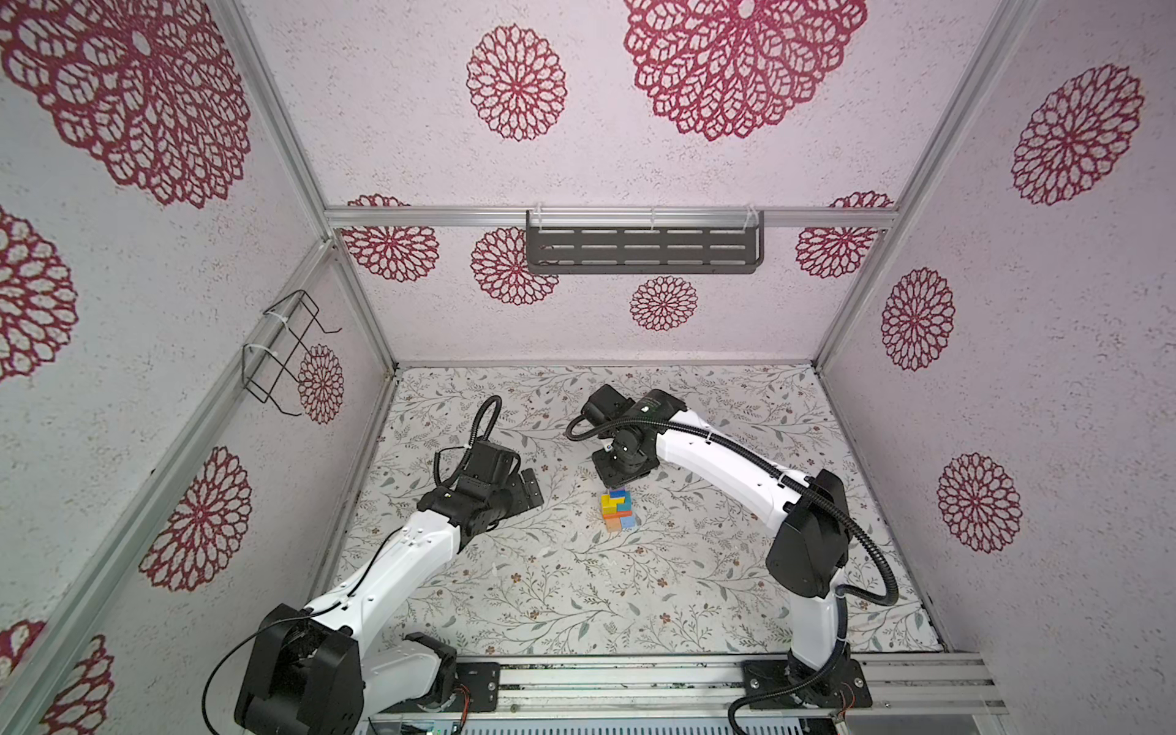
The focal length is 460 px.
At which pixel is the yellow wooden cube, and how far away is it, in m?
(606, 498), 0.897 m
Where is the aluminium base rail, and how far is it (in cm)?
(941, 684), 77.3 cm
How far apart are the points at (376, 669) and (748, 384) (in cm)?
102.1
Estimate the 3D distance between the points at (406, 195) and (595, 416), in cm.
63.3
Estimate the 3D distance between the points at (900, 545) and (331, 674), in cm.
105.9
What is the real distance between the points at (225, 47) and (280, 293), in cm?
37.2
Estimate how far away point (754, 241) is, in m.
0.948
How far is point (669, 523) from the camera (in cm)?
95.0
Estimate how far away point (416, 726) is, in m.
0.746
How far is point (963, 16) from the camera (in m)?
0.722
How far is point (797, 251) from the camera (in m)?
1.041
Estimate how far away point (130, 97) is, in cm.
55.7
